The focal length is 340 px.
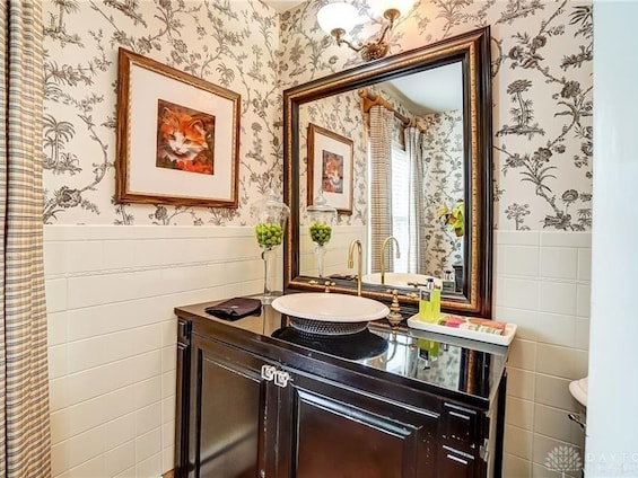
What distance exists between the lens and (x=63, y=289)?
1179 millimetres

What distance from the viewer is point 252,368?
3.87 feet

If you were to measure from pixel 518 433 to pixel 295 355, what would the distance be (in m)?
0.89

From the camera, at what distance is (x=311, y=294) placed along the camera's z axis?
4.80ft

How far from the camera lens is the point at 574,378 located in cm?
112

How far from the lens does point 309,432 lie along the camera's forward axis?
101cm

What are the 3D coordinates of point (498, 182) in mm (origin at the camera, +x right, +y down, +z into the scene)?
(672, -214, 1263)

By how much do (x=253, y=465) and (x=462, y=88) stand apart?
5.18ft

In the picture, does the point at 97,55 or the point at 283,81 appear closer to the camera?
the point at 97,55

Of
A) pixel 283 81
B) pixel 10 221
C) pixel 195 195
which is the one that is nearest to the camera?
pixel 10 221

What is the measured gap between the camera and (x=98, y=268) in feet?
4.15

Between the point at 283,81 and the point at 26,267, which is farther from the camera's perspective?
the point at 283,81

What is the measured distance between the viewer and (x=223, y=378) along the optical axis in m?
1.29

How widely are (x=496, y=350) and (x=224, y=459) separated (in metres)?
1.06

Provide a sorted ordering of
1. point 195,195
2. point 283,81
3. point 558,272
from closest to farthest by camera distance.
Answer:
point 558,272
point 195,195
point 283,81

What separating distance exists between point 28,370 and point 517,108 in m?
1.83

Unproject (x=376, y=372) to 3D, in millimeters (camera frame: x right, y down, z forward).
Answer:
(151, 351, 883)

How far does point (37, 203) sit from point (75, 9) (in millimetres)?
713

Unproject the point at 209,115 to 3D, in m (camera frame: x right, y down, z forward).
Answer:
(-0.52, -0.59, 1.59)

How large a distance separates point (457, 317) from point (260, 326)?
0.75m

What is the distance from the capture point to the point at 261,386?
1146 mm

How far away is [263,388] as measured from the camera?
1139 millimetres

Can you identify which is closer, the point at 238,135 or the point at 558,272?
the point at 558,272
